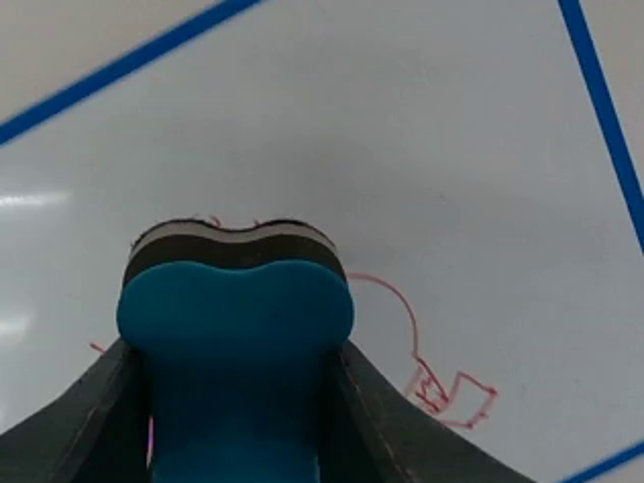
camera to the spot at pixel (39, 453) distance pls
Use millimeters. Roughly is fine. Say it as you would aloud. Eighty-six millimetres.
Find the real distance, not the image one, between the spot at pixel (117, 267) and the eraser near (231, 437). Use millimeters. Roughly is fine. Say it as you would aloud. One hundred thirteen millimetres.
